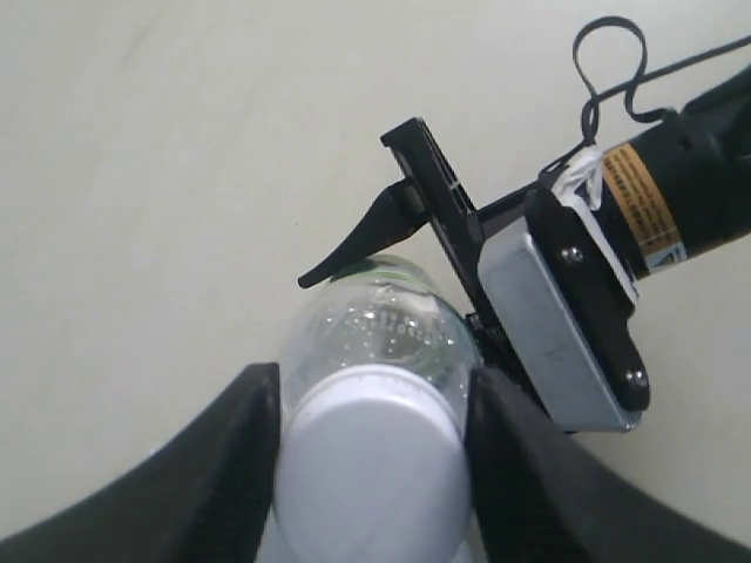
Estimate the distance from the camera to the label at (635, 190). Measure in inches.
9.3
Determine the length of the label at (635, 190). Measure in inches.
2.2
